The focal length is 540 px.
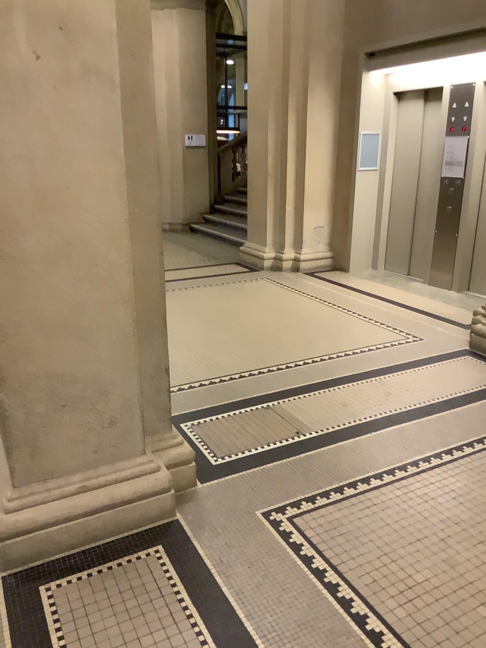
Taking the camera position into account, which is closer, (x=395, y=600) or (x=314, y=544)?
(x=395, y=600)

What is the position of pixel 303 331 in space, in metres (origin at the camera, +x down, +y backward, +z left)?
(0.13, -4.77, -0.55)

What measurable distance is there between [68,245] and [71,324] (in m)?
0.30

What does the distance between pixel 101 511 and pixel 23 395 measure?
598 millimetres

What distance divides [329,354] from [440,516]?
201 cm

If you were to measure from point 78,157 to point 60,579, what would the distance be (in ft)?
5.17

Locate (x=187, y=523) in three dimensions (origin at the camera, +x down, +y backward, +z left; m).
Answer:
(0.89, -2.32, 0.24)

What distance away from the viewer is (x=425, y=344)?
14.7 ft

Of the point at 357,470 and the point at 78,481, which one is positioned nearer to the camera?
the point at 78,481

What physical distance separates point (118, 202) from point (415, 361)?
2.82 metres

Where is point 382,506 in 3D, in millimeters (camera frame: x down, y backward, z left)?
(862, -2449, -638)

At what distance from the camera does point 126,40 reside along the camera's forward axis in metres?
2.01

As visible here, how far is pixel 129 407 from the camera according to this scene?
2277 mm

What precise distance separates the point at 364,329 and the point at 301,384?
4.38 feet

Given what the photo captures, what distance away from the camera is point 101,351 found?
2.15 metres

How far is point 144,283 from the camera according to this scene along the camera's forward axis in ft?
7.48

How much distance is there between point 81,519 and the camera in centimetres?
220

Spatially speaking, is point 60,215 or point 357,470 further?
point 357,470

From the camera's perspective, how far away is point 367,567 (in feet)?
6.86

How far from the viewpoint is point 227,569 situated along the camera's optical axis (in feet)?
6.81

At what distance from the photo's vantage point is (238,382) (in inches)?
148

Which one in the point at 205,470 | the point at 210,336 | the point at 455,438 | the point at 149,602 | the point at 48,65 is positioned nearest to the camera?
the point at 48,65

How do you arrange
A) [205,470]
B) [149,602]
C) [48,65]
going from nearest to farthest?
[48,65] → [149,602] → [205,470]
